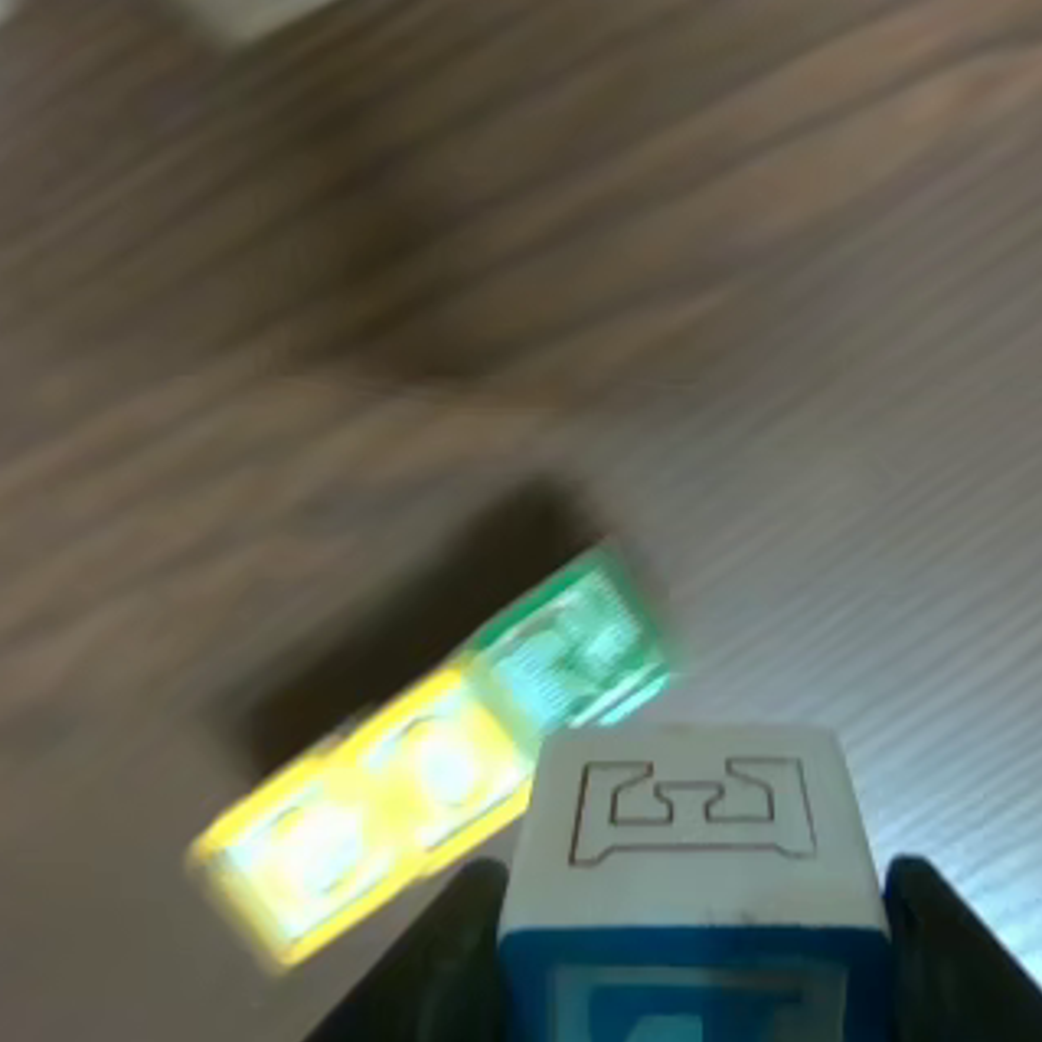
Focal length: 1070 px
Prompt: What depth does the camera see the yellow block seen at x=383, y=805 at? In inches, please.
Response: 7.7 in

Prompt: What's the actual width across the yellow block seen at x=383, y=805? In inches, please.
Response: 1.2 in

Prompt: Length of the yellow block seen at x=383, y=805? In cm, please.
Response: 6.1 cm

